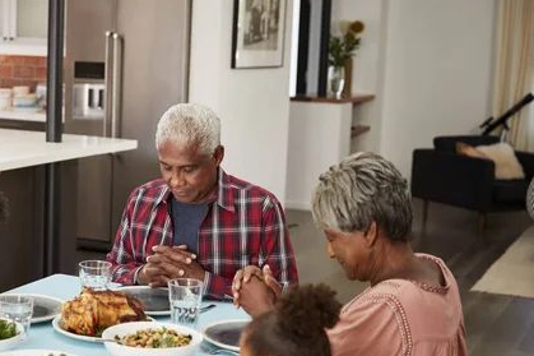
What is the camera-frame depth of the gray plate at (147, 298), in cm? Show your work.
Edge pixels: (116, 288), (168, 288)
Real size across the view ≈ 14.6 cm
Apparent size = 168 - 116 = 52 px
Focal length ≈ 970 px
Depth = focal length * real size / apparent size = 970 * 14.6 / 52 = 272.3 cm
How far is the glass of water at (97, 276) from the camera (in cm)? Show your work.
Edge pixels: (78, 275), (111, 275)
Real size across the view ≈ 8.9 cm
Apparent size = 111 - 78 = 33 px
Depth = focal length * real size / apparent size = 970 * 8.9 / 33 = 261.6 cm
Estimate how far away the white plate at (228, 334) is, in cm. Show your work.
Edge pixels: (202, 332), (242, 332)
Real size across the view ≈ 9.9 cm
Apparent size = 242 - 202 = 40 px
Depth = focal length * real size / apparent size = 970 * 9.9 / 40 = 240.1 cm
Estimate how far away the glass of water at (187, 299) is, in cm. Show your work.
Edge pixels: (186, 278), (187, 326)
Real size across the view ≈ 12.1 cm
Apparent size = sqrt((187 - 186)^2 + (326 - 278)^2) = 48 px
Depth = focal length * real size / apparent size = 970 * 12.1 / 48 = 244.5 cm
